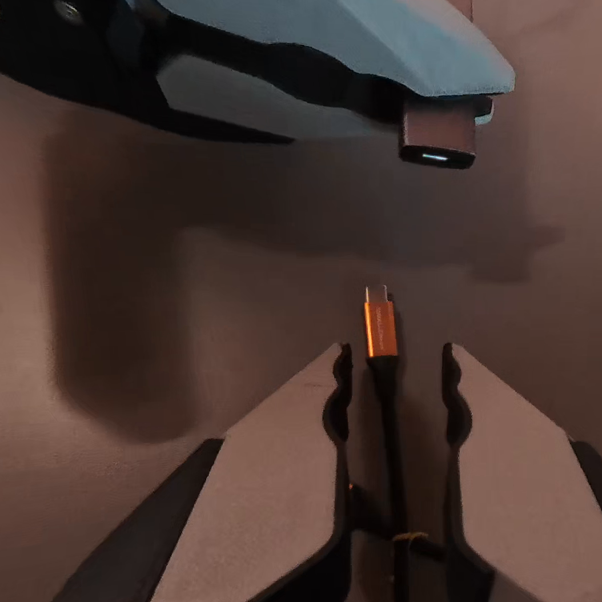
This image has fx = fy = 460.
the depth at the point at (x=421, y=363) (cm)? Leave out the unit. 16.1
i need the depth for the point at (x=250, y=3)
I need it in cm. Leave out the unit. 12.9
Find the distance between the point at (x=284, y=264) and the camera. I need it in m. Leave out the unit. 0.183
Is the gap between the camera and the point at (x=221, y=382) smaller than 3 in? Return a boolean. false
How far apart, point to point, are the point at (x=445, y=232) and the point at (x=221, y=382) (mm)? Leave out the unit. 101
